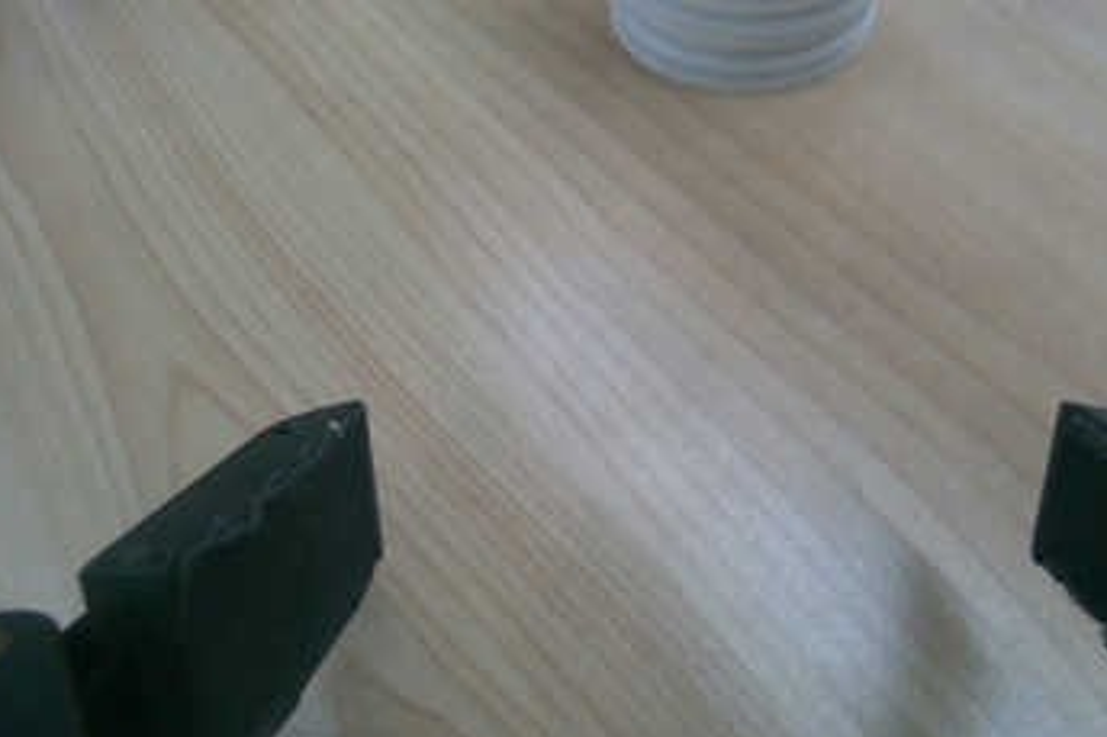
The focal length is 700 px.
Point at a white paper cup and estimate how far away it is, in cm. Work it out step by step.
Pixel: (741, 46)
Opposite edges: (625, 46), (860, 46)
Apparent size = 860 - 625 = 235 px
Real size: about 6.1 cm
Depth = focal length * real size / apparent size = 700 * 6.1 / 235 = 18.2 cm
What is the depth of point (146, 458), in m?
0.132
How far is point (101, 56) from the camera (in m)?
0.195
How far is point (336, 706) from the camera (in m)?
0.110
